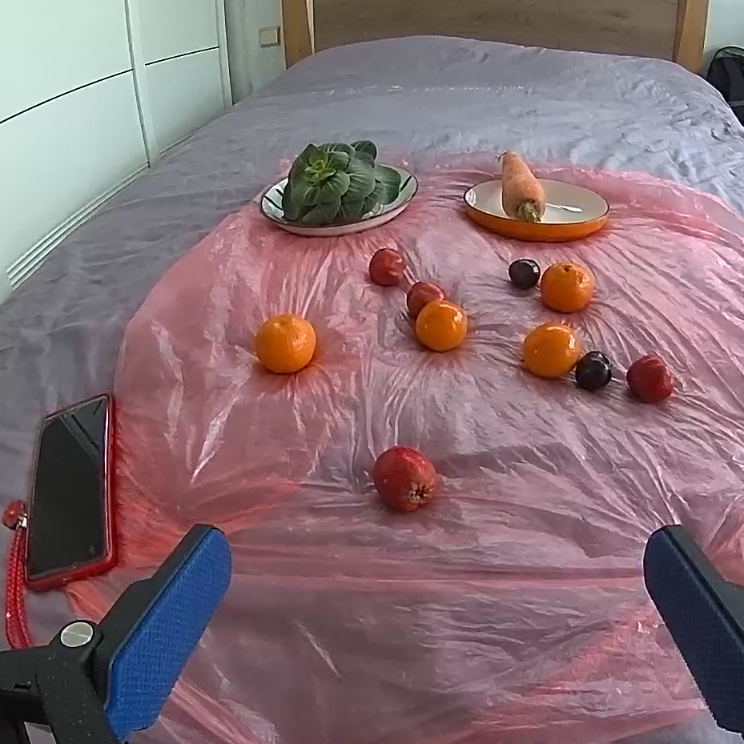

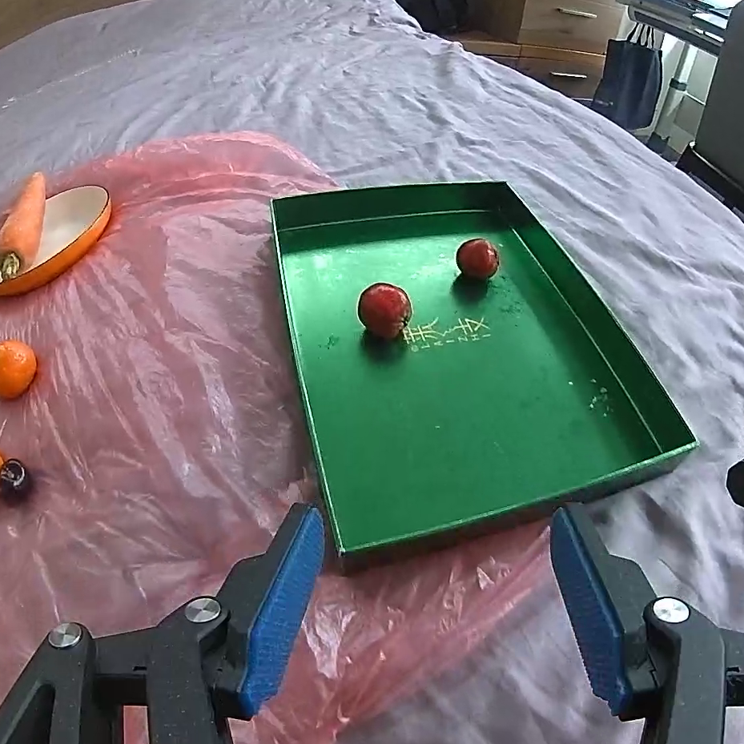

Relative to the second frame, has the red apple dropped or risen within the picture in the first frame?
dropped
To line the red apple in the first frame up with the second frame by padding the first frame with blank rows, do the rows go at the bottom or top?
bottom
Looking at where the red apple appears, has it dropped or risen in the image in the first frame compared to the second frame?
dropped
